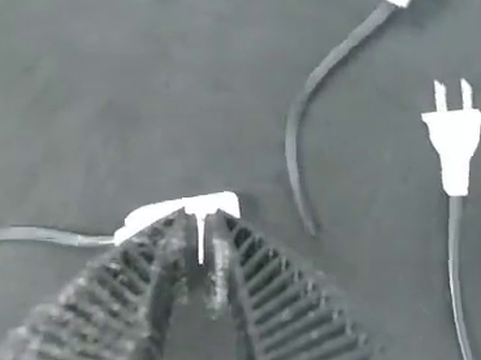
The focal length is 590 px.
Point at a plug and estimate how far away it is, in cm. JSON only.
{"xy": [454, 129], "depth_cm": 29.2}
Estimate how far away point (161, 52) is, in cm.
29.5
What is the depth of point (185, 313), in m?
0.290
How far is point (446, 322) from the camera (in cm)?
29.1
